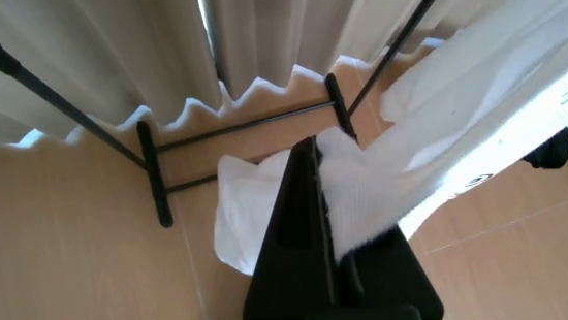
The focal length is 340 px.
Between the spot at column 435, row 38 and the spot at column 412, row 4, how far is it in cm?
around 46.2 cm

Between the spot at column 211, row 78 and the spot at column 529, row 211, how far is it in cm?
around 132.8 cm

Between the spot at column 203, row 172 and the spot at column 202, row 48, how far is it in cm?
around 49.0 cm

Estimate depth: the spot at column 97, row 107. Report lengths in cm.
around 111.3 cm

